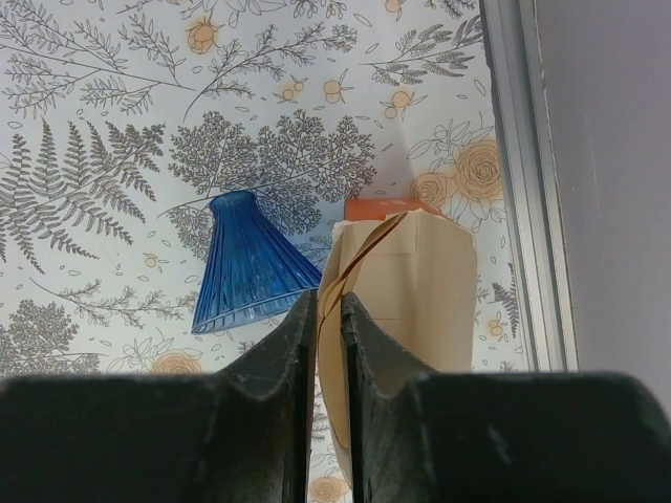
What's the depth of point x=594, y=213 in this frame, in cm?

The depth is 29.8cm.

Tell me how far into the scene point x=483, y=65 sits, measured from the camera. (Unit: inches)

Depth: 11.1in.

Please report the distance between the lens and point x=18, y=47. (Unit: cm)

27.2cm from the camera.

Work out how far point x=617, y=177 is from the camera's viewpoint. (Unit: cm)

Approximately 26.6cm.

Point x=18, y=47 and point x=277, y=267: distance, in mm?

It's about 231mm.

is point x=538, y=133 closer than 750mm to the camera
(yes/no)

Yes

